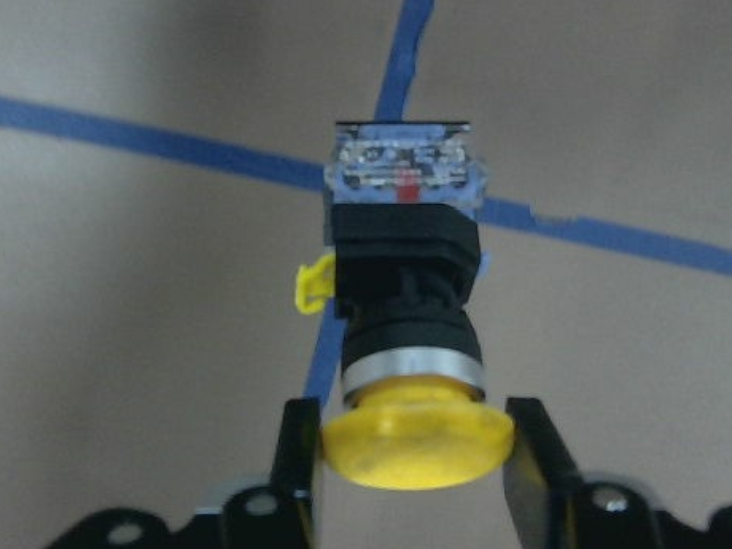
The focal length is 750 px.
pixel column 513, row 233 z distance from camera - 10.1 in
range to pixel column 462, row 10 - 9.4 in
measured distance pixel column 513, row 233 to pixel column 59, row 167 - 6.1 in
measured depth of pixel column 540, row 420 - 5.6 in
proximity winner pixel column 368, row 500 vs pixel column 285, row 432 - pixel column 285, row 432
